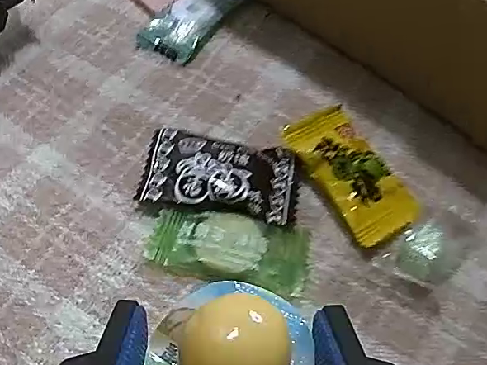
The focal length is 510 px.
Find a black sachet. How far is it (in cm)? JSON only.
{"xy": [216, 182], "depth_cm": 15.7}
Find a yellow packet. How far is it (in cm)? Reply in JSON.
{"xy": [350, 182], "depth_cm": 15.8}
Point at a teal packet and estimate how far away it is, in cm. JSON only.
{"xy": [189, 21], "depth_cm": 20.0}
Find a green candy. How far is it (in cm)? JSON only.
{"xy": [225, 248], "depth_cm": 15.2}
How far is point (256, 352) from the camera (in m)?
0.104
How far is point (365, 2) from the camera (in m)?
0.162
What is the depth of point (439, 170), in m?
0.169
